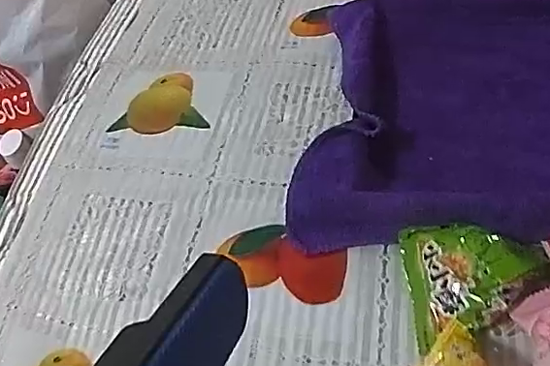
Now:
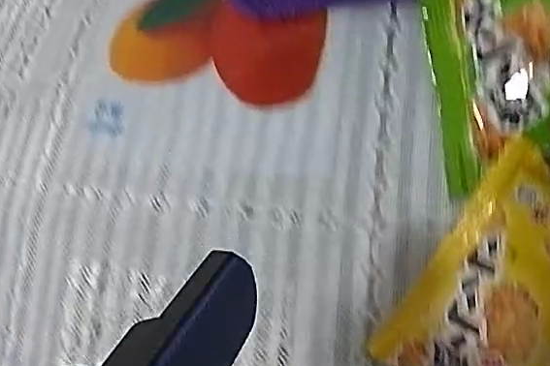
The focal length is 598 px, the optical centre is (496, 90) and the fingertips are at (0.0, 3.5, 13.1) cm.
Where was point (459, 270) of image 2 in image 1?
out of view
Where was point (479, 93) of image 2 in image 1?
[433, 297]
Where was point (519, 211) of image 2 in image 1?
[451, 355]
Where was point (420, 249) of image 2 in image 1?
out of view
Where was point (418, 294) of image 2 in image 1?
out of view
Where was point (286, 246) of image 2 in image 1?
out of view
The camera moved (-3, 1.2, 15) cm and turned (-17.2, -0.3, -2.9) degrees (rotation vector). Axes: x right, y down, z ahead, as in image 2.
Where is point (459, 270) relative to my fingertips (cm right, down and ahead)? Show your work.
In image 1: out of view, so can't triangulate
Depth by eye ~ 14.0 cm
Right of the camera ~ -0.9 cm
Down from the camera ~ 4.4 cm
From the fingertips = (right, down, depth) - fingertips = (-0.9, 4.4, 14.0) - (0.0, 3.5, 13.1) = (-0.9, 0.9, 0.9) cm
Between the fingers? maybe
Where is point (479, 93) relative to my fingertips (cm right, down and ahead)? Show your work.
In image 1: (433, 297)
Lens distortion: too large to triangulate
Depth by eye ~ 16.9 cm
Right of the camera = (x - centre x) * depth / focal length = (479 - 496) * 16.9 / 598 = -0.5 cm
Down from the camera = (y - centre y) * depth / focal length = (93 - 90) * 16.9 / 598 = 0.1 cm
From the fingertips = (right, down, depth) - fingertips = (-0.5, 0.1, 16.9) - (0.0, 3.5, 13.1) = (-0.5, -3.4, 3.8) cm
Between the fingers? no
